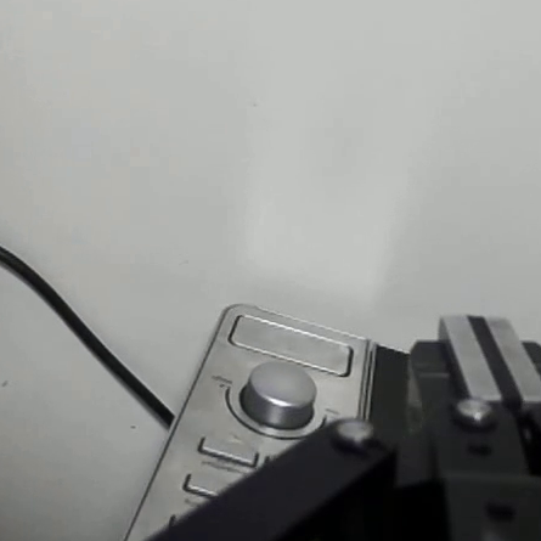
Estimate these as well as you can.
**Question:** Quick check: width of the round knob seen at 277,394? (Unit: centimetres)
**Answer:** 3.1

